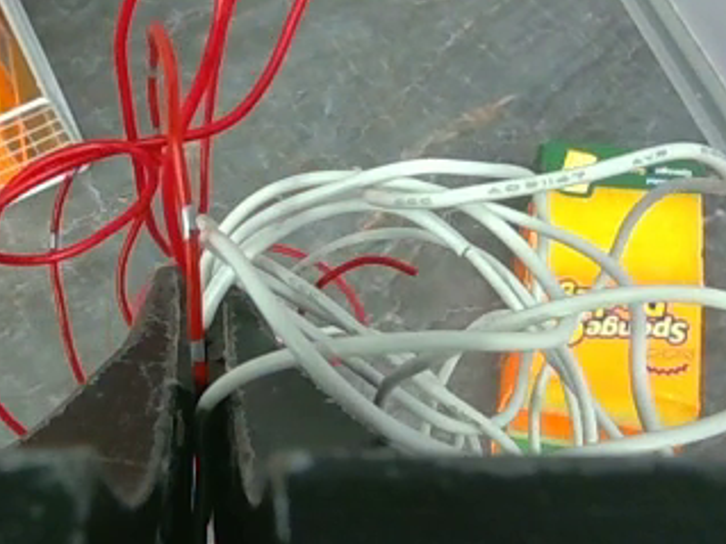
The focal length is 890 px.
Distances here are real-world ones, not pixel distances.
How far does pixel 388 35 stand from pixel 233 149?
0.12 m

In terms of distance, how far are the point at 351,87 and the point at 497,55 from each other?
0.284ft

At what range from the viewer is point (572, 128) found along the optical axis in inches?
20.14

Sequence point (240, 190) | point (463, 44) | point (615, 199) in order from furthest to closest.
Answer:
point (463, 44) → point (240, 190) → point (615, 199)

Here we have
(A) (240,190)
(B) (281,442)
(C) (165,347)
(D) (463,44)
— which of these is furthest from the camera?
(D) (463,44)

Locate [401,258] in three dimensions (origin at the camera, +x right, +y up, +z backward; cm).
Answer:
(1.9, 0.8, -48.3)

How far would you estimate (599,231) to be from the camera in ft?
1.38

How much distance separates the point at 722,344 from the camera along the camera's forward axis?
0.48 metres

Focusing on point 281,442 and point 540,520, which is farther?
point 281,442

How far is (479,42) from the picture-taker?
52.9 centimetres

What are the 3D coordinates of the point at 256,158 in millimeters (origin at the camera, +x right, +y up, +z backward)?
(-61, 65, -501)

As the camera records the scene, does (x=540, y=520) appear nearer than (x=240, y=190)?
Yes

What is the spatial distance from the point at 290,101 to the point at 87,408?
440 mm

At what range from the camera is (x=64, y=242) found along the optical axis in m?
0.48

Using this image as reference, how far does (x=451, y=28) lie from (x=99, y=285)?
0.837ft

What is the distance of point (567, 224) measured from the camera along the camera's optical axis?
0.42 m

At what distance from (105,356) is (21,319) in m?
0.05

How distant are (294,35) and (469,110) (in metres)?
0.11

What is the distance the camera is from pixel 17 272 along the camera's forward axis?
0.47 m

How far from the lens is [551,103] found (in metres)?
0.52

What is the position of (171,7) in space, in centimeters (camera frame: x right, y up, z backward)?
(-11.8, 16.4, -53.3)

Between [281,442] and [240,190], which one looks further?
[240,190]

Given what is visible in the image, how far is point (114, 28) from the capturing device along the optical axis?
0.53 metres
